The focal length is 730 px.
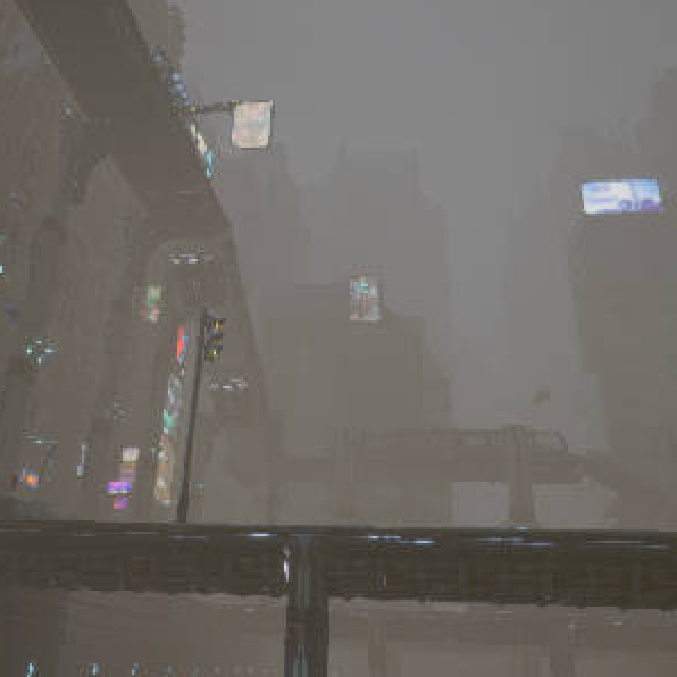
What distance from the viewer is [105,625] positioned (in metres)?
38.1

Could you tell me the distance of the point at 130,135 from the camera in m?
45.6

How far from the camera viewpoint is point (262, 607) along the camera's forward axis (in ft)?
191

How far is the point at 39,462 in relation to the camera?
54.5 meters

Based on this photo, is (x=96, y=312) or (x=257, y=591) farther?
(x=96, y=312)

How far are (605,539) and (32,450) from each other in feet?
132

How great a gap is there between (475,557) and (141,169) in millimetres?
35769

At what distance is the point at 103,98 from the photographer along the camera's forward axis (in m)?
42.7

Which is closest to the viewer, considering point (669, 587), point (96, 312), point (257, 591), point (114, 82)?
point (669, 587)

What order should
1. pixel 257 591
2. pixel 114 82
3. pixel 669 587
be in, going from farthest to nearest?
pixel 114 82 > pixel 257 591 > pixel 669 587

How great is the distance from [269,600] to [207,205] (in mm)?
34351

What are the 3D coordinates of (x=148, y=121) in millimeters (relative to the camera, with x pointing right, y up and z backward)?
(-12048, 13671, -44496)

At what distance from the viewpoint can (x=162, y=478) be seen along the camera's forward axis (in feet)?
245

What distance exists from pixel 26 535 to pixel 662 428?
61261 millimetres

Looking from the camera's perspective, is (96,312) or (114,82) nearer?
(114,82)

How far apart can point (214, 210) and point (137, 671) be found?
3176cm

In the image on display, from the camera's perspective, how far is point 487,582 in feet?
80.1

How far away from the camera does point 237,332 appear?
63.9m

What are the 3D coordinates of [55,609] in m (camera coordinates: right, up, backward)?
(-13.08, -12.37, -32.90)

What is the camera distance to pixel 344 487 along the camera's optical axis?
72.3 meters

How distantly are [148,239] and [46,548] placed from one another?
31590mm

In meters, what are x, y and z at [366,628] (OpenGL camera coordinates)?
(1.91, -22.13, -56.77)
